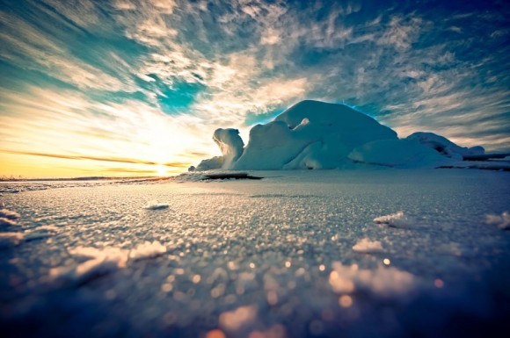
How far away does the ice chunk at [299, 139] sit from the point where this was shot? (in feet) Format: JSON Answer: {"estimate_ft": 10.1}
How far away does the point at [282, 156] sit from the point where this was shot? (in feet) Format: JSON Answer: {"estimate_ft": 10.4}
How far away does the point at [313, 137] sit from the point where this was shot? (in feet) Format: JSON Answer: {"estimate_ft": 10.0}
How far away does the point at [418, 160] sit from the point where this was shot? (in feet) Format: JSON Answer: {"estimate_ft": 7.7}
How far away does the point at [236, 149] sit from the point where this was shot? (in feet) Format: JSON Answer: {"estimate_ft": 13.0}
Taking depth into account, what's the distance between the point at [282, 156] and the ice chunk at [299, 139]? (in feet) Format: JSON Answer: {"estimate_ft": 1.0}
